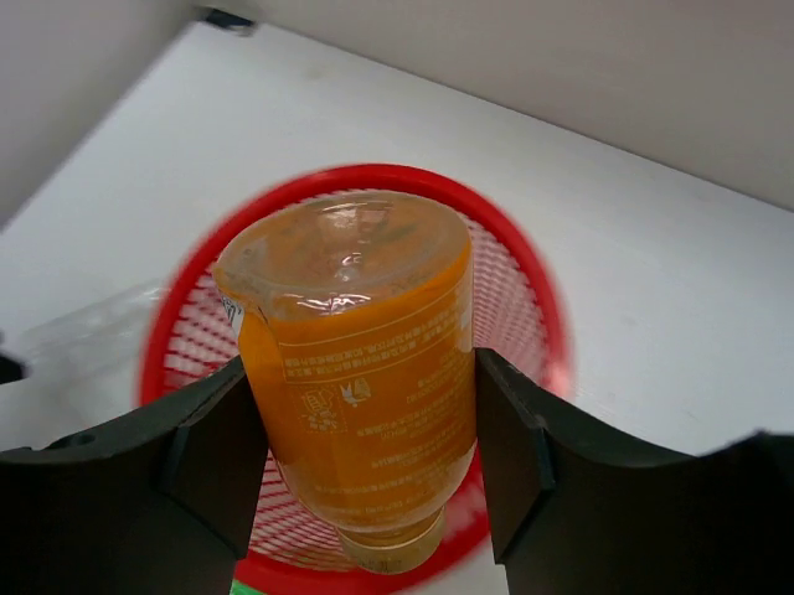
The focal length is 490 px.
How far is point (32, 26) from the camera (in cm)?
62.5
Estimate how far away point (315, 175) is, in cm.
32.9
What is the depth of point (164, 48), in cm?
77.7
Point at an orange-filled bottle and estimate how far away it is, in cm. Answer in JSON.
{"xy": [360, 361], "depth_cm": 9.9}
